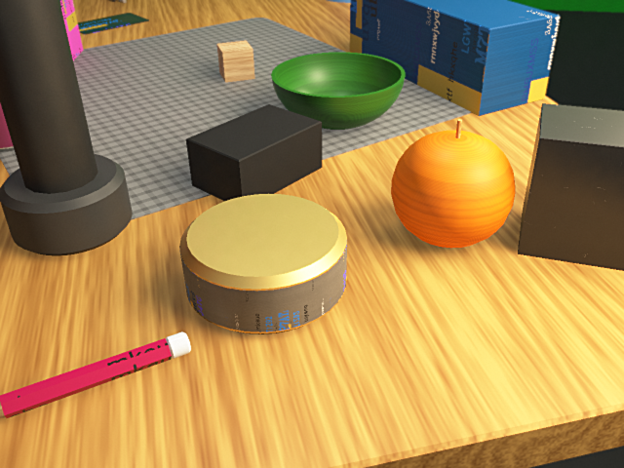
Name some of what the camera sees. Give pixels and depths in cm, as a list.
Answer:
- bowl (338, 81): 55.9 cm

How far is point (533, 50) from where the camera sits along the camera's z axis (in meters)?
0.527

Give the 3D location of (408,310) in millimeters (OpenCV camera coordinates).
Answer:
(49, 39, 328)

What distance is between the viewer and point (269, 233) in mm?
326

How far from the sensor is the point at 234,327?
0.310 meters

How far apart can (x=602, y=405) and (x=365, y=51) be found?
466mm

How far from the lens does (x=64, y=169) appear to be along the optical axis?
14.11 inches

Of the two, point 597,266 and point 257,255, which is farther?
point 597,266

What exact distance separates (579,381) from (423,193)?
11.9cm

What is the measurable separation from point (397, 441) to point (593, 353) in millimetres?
108

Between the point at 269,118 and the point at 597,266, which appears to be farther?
the point at 269,118

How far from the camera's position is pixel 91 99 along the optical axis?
0.579 m

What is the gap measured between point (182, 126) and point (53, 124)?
0.614 ft

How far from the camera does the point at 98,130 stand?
0.522m

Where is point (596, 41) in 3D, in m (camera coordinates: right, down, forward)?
(1.308, -0.886, 2.976)

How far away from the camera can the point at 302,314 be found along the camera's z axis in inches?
12.18

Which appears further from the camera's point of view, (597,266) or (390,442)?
(597,266)

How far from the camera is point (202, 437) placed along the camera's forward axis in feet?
0.865
